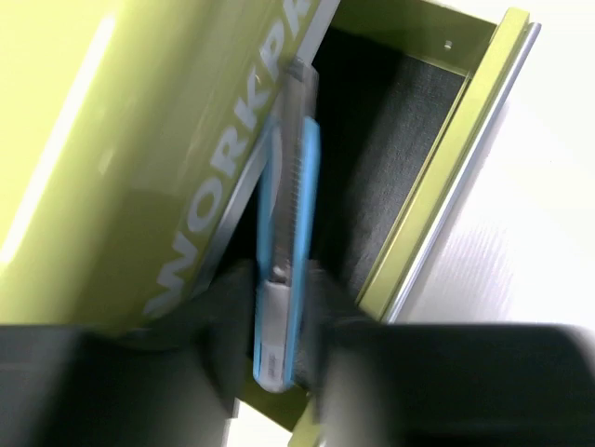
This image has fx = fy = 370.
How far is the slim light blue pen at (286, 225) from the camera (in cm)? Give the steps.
Physical size ≈ 2.1 cm
Edges: (256, 222), (312, 228)
Size in pixels = √((312 - 256)² + (228 - 222)²) = 56 px
Distance = focal length × physical size / size in pixels = 370 × 2.1 / 56 = 13.9 cm
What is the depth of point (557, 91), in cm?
23.8
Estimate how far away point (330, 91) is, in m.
0.260
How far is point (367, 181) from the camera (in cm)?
25.7
